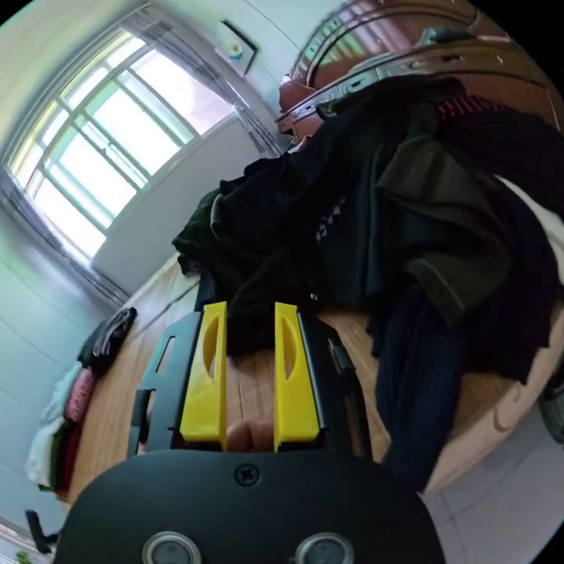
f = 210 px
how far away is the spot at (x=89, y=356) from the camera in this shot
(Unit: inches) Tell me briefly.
The distance from the camera to the spot at (x=89, y=356) is 32.5 inches.

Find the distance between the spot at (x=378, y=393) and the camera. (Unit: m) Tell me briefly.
The distance between the lens and the spot at (x=378, y=393) is 0.185 meters.

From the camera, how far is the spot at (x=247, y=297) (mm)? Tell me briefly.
The spot at (x=247, y=297) sits 329 millimeters from the camera.

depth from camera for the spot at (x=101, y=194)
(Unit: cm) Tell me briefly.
The spot at (x=101, y=194) sits 196.5 centimeters from the camera.

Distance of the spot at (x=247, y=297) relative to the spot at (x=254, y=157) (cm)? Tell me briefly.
The real-world distance between the spot at (x=254, y=157) and the spot at (x=247, y=297) is approximately 237.8 centimeters.

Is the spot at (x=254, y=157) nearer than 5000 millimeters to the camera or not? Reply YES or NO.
YES

